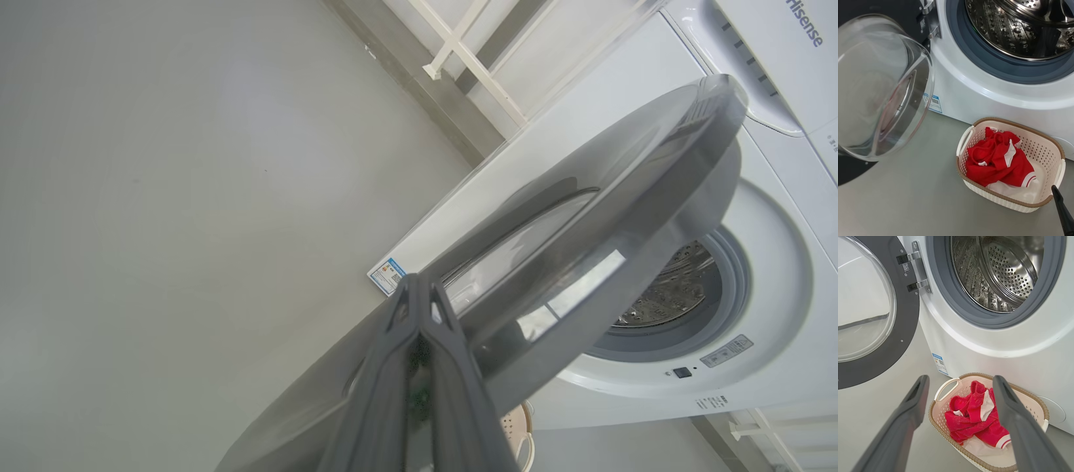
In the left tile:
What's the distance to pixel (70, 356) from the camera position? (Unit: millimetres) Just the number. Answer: 427
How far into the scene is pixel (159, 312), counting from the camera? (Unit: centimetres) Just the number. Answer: 52.1
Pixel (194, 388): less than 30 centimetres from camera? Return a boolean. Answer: False
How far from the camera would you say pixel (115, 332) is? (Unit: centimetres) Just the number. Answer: 47.1
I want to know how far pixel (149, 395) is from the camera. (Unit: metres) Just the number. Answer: 0.465
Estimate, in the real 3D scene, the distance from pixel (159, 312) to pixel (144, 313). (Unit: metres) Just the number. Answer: 0.021
